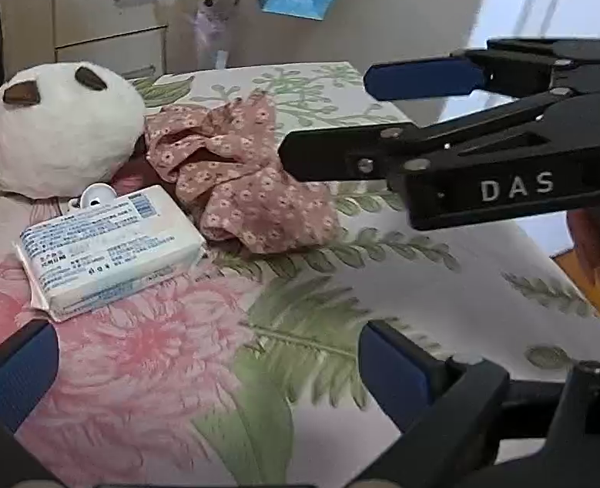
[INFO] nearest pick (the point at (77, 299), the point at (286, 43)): the point at (77, 299)
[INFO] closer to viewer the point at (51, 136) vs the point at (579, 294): the point at (51, 136)
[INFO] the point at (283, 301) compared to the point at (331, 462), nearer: the point at (331, 462)
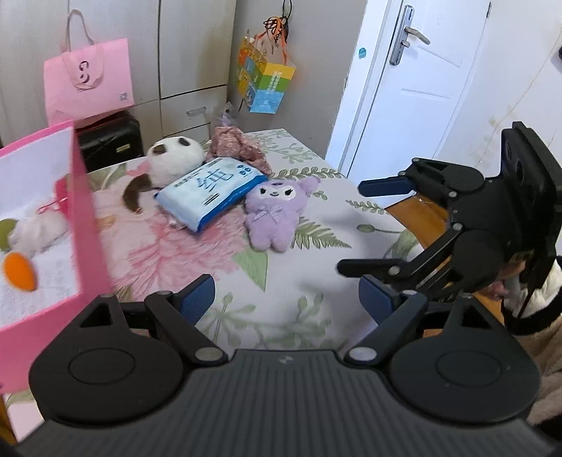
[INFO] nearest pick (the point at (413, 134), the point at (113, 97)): the point at (113, 97)
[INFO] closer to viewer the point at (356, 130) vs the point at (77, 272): the point at (77, 272)
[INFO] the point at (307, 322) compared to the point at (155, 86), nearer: the point at (307, 322)
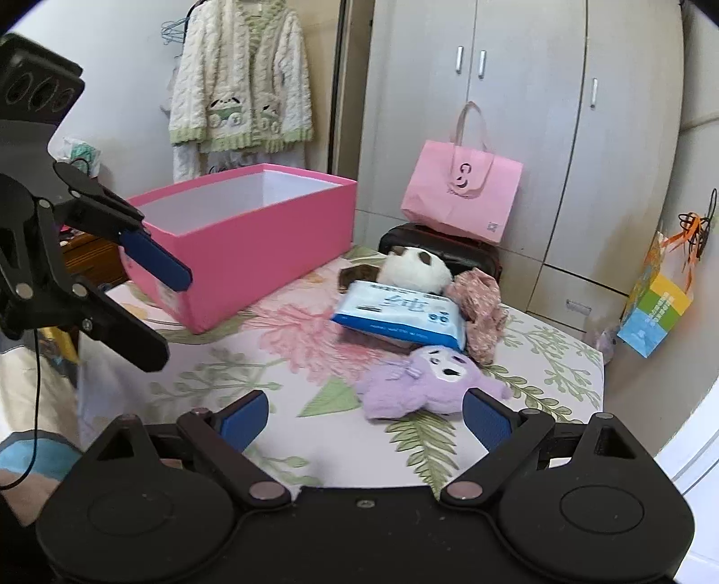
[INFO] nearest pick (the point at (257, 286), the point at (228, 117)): the point at (257, 286)
